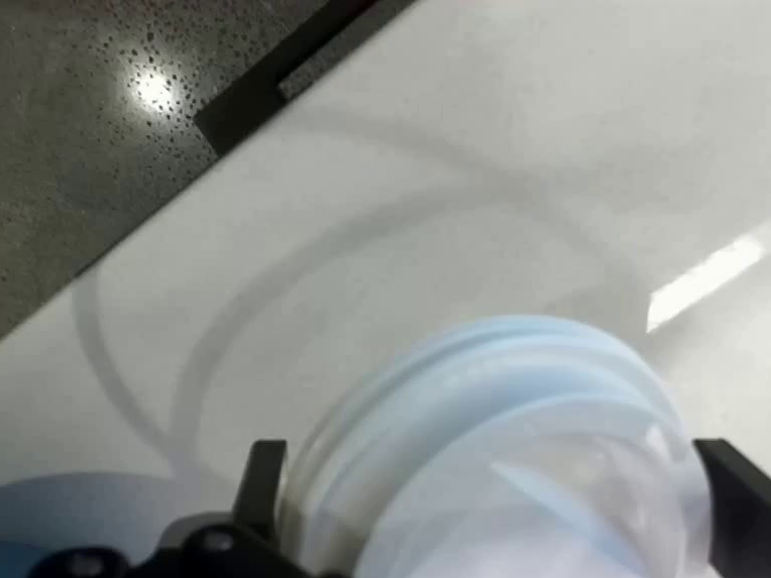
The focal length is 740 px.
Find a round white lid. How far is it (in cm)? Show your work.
Pixel: (492, 438)
Edges: (287, 485), (701, 463)
Apparent size = √((701 - 287)² + (485 - 463)²) = 415 px
Real size ≈ 7.9 cm
Distance from the camera = focal length · real size / apparent size = 740 · 7.9 / 415 = 14.1 cm
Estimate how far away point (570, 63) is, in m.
0.17
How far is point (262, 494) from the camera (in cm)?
13.1
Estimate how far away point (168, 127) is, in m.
1.03
